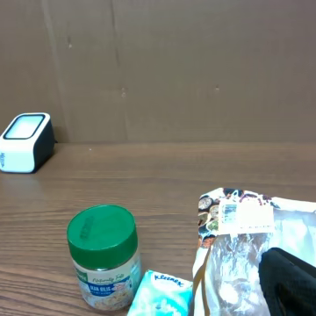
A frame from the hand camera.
Find the left/right offset of the jar seen at column 102, row 256 relative to the tips of the gripper. Answer in mm. Count left as positive.
Answer: +21
Does the TCP fall short of the jar seen at column 102, row 256 after 200 millimetres along its heading?
Answer: No
